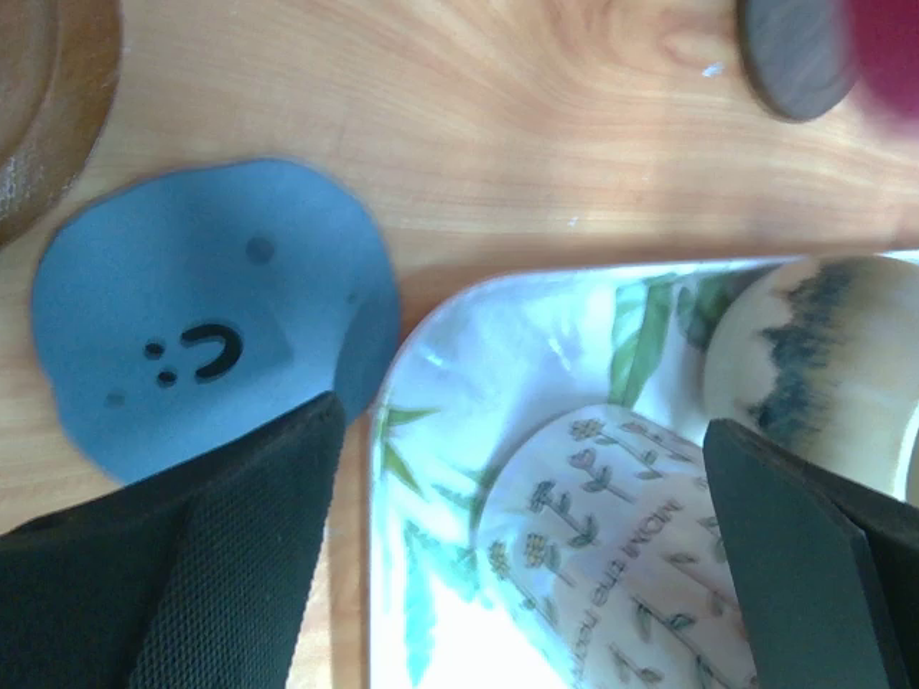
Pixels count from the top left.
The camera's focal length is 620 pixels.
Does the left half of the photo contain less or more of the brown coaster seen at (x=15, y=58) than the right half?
more
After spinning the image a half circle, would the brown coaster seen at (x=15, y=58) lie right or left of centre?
right
